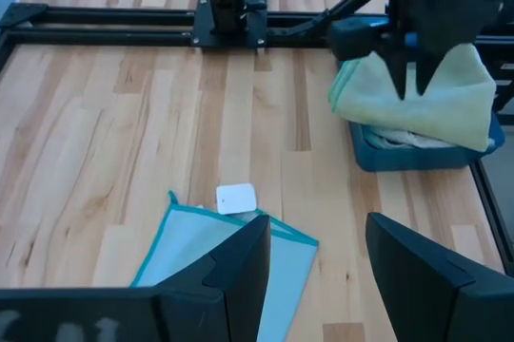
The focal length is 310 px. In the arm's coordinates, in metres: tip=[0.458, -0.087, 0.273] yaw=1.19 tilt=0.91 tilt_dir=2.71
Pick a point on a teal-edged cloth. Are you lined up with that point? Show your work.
Teal-edged cloth: pixel (195, 228)
Spot straight below the gripper: (284, 321)
Error right in the picture: about -0.112 m
Error up in the picture: about 0.104 m
Picture right, in the arm's axes = (cos(yaw), sin(yaw)) = (cos(1.19), sin(1.19)) = (0.372, 0.928)
Picture up, in the arm's axes = (-sin(yaw), cos(yaw)) = (-0.928, 0.372)
Move = error right * picture right + error up * picture up = -0.112 * (0.372, 0.928) + 0.104 * (-0.928, 0.372) = (-0.138, -0.065) m
Target = tip + move = (0.458, -0.087) + (-0.138, -0.065) = (0.320, -0.152) m
Distance to move = sqrt((-0.138)^2 + (-0.065)^2) = 0.153 m
Lined up (within 0.02 m)? 0.153 >= 0.02, so no
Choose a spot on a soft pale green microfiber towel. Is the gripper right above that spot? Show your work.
Soft pale green microfiber towel: pixel (444, 115)
Spot straight below the gripper: (284, 321)
Error right in the picture: about 0.191 m
Error up in the picture: about 0.218 m
Picture right, in the arm's axes = (cos(yaw), sin(yaw)) = (cos(1.19), sin(1.19)) = (0.372, 0.928)
Picture up, in the arm's axes = (-sin(yaw), cos(yaw)) = (-0.928, 0.372)
Move = error right * picture right + error up * picture up = 0.191 * (0.372, 0.928) + 0.218 * (-0.928, 0.372) = (-0.131, 0.258) m
Target = tip + move = (0.458, -0.087) + (-0.131, 0.258) = (0.327, 0.171) m
Distance to move = sqrt((-0.131)^2 + 0.258^2) = 0.289 m
Lined up (within 0.02 m)? 0.289 >= 0.02, so no
